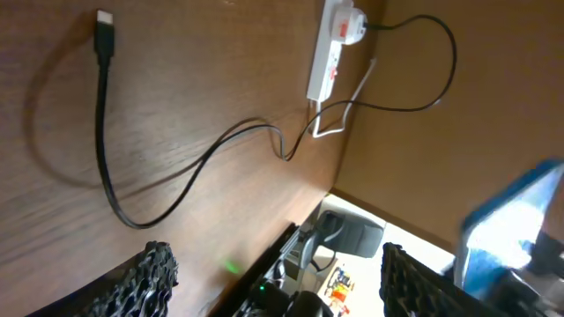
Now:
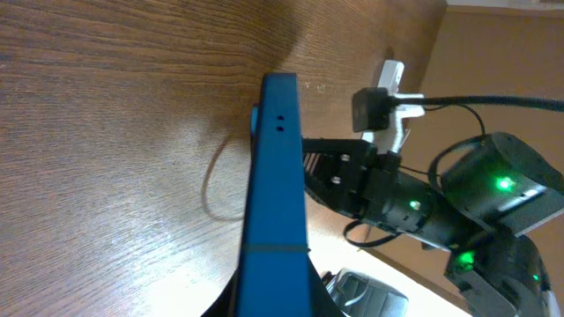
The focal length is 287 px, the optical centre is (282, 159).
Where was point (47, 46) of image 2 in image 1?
out of view
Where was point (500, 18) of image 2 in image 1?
out of view
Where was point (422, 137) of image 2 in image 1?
[388, 67]
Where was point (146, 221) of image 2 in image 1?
out of view
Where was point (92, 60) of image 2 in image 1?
out of view
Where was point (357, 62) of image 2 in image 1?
out of view
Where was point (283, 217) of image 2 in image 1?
moved
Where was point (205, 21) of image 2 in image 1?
out of view
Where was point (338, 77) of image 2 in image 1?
out of view
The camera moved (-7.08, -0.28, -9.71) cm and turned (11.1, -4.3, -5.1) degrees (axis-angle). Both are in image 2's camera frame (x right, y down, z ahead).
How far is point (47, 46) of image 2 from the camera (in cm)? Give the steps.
Match in image 1: out of view, so can't triangulate
Estimated depth ≈ 14.3 cm
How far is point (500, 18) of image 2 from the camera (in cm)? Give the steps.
Match in image 1: out of view, so can't triangulate
Estimated depth ≈ 74.0 cm
